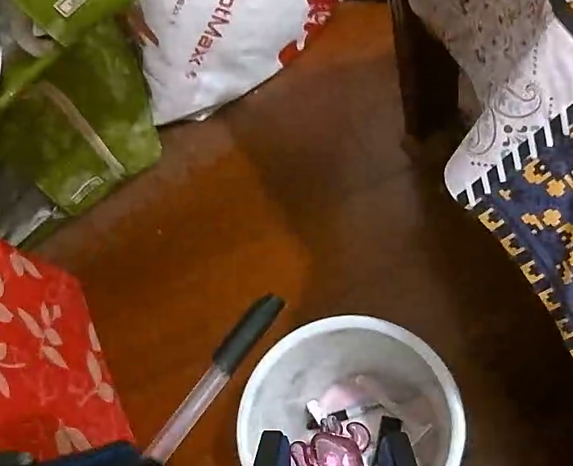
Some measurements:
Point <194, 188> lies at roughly 74.7 cm from the camera.
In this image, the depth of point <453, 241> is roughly 60.3 cm.
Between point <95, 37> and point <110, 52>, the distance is 4.9 cm.
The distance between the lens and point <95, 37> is 61.3 cm.
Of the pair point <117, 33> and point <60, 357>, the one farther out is point <117, 33>.
